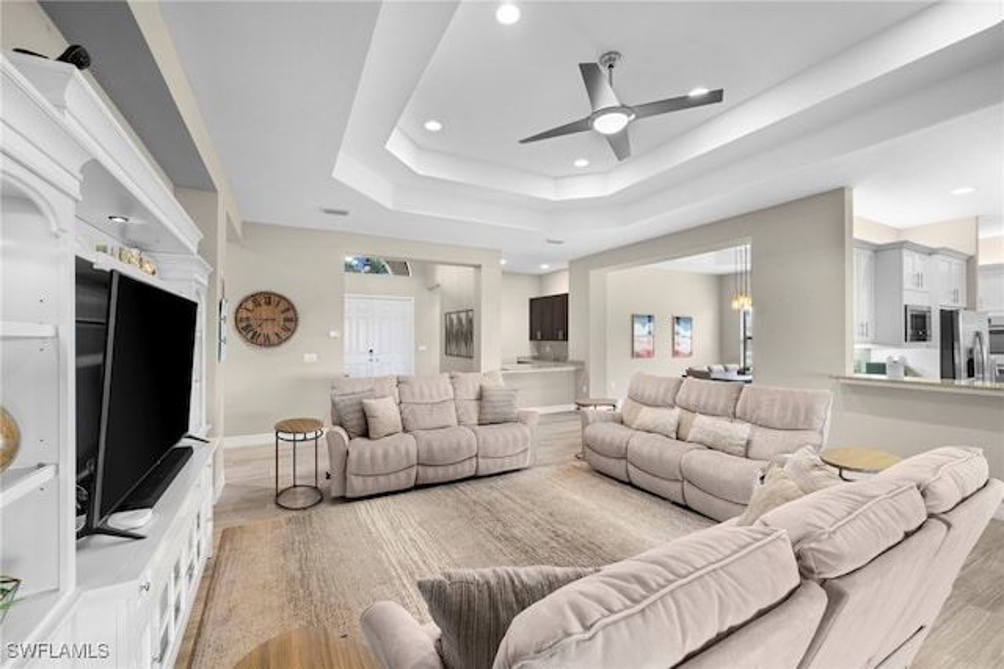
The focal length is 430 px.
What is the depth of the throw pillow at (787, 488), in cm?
163.0
